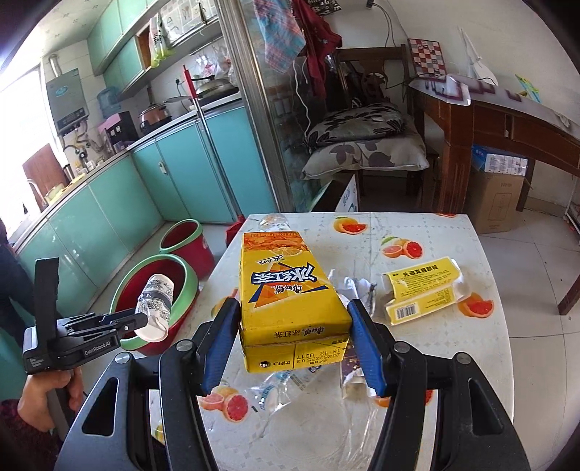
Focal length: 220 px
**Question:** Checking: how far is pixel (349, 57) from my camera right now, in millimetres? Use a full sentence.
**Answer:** From the viewpoint of this photo, pixel (349, 57) is 850 mm away.

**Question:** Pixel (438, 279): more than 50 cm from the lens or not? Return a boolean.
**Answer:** False

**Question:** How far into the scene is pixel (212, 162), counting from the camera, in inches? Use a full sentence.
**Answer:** Looking through the camera, pixel (212, 162) is about 42.9 in away.

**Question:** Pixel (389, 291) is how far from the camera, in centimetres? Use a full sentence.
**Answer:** The depth of pixel (389, 291) is 27.6 cm.

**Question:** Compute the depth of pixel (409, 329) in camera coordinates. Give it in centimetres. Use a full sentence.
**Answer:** Measured from the camera, pixel (409, 329) is 26.3 cm away.

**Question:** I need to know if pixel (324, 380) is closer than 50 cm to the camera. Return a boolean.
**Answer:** True

